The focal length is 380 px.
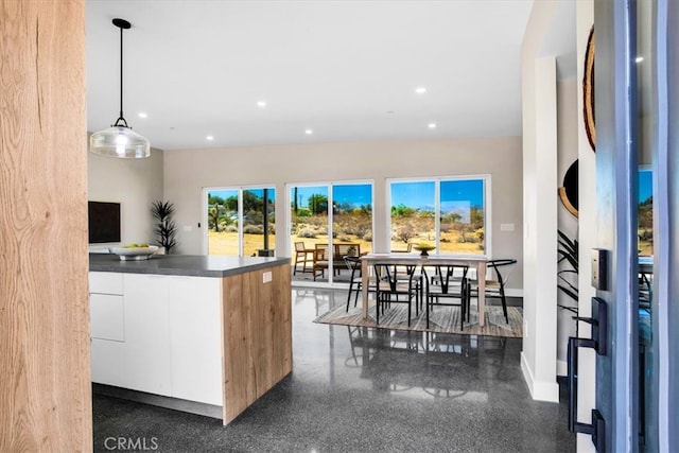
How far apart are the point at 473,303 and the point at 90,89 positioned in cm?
602

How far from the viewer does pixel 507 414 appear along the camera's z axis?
2.43 m

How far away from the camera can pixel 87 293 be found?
45.2 inches

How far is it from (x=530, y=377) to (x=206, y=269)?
243cm

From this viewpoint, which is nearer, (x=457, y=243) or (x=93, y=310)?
(x=93, y=310)

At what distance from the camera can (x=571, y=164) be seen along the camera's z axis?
287cm

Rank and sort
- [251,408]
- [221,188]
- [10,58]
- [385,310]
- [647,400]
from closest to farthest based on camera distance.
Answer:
[647,400]
[10,58]
[251,408]
[385,310]
[221,188]

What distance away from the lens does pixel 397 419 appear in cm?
238

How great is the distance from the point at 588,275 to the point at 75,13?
1.84m

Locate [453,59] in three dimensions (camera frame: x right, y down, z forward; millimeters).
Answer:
(1088, -1589, 3582)

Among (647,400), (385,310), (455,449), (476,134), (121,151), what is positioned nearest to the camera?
(647,400)

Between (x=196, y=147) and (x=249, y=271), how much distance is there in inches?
244

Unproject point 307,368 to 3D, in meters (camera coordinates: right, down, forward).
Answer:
(-0.28, 1.22, 3.23)

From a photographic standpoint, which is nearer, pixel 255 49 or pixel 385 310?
pixel 255 49

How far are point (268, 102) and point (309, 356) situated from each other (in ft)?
10.4

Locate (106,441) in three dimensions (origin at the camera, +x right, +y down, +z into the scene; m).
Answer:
(-1.35, 1.25, 2.18)

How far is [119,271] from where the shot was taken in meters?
2.55

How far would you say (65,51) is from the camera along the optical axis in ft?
3.54

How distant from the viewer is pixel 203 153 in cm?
800

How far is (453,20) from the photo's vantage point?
289 cm

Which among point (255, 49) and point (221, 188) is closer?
point (255, 49)

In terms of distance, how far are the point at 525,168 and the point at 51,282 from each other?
10.3 feet

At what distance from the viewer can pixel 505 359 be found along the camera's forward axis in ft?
11.1
